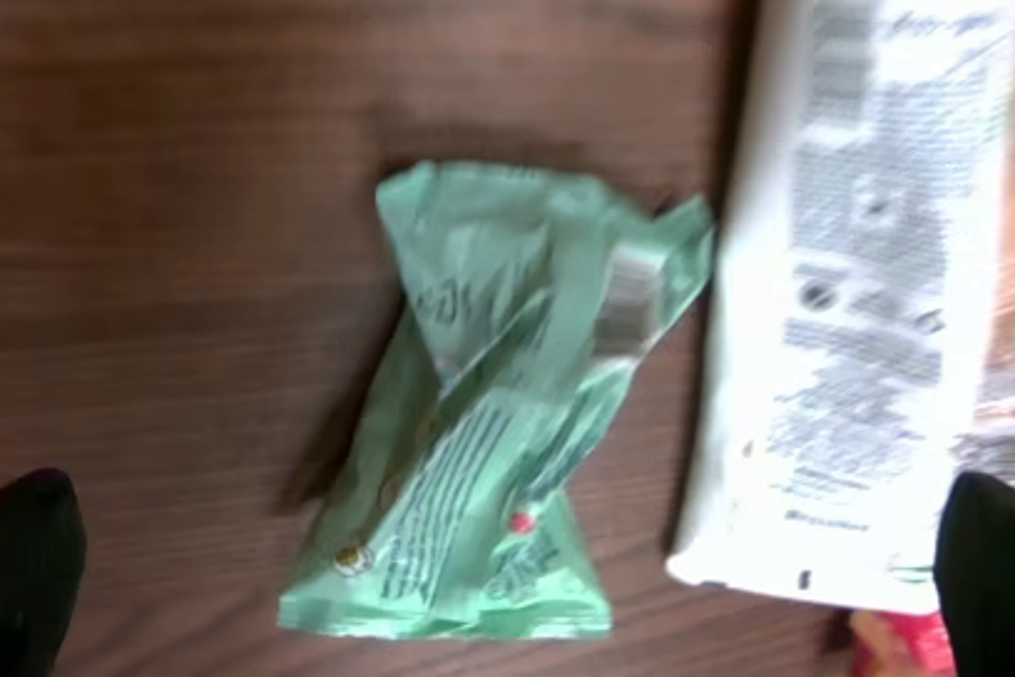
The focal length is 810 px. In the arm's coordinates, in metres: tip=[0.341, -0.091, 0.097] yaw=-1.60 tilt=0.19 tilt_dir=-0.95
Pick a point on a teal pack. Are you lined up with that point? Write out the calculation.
Teal pack: pixel (553, 280)
Spot straight below the gripper: (431, 246)
Offset right in the image ≈ 0.027 m
Offset up in the image ≈ -0.007 m
Image right, in the arm's axes = (cos(yaw), sin(yaw)) = (cos(-1.60), sin(-1.60)) = (-0.029, -1.000)
Image up, in the arm's axes = (-sin(yaw), cos(yaw)) = (1.000, -0.029)
Move = offset right · image right + offset up · image up = 0.027 · (-0.029, -1.000) + (-0.007) · (1.000, -0.029) = (-0.008, -0.027) m
Goal = tip + move = (0.341, -0.091) + (-0.008, -0.027) = (0.333, -0.118) m
Distance to move = √((-0.008)² + (-0.027)²) = 0.028 m
Lined up (within 0.02 m)? 0.028 ≥ 0.02, so no
